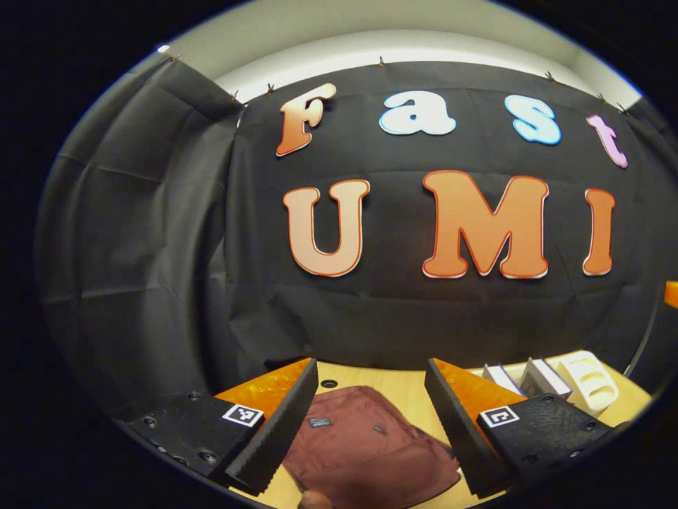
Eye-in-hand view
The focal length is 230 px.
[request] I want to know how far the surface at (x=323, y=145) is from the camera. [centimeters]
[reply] 72.2 centimeters
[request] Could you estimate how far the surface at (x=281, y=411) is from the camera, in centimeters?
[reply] 7.4 centimeters
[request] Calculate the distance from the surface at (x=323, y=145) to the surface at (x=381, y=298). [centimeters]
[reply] 62.4 centimeters
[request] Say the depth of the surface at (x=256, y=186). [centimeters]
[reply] 84.9 centimeters
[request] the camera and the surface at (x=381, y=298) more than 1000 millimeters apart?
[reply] nope
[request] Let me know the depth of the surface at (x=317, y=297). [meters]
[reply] 0.736 meters
